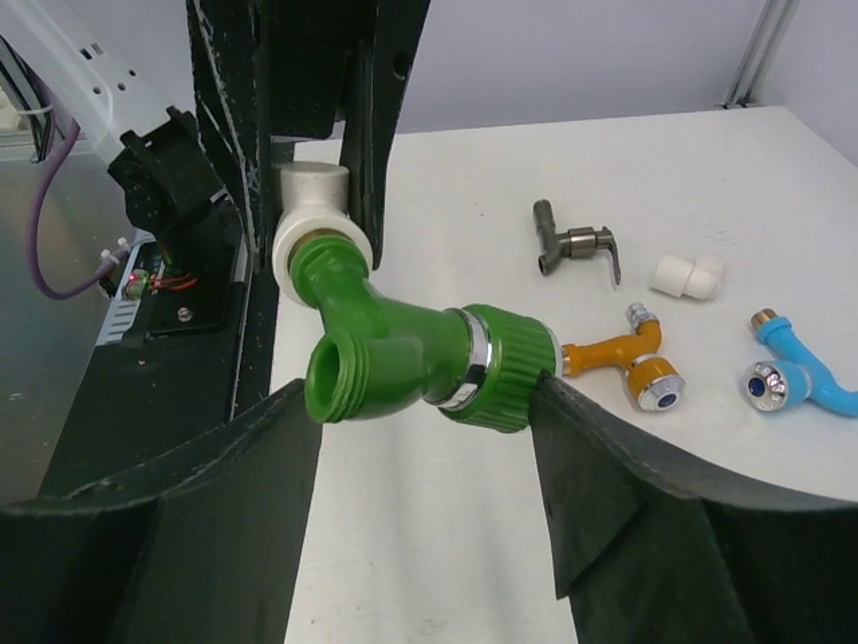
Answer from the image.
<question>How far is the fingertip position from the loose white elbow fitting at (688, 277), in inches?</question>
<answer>16.0 inches</answer>
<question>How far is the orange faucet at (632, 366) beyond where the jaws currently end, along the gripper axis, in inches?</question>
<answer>6.3 inches</answer>
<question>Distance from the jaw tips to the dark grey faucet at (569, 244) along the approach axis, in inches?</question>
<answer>12.4 inches</answer>
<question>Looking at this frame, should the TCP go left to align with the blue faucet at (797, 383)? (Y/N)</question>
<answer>N</answer>
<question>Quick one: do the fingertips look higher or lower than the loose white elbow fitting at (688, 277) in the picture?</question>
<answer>lower</answer>
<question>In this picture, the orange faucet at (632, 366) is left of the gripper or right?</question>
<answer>right</answer>
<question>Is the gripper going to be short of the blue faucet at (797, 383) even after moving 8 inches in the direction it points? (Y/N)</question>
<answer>N</answer>
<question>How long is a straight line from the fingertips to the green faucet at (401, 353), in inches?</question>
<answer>1.3 inches</answer>
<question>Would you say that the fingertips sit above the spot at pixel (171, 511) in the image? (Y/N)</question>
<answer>Y</answer>
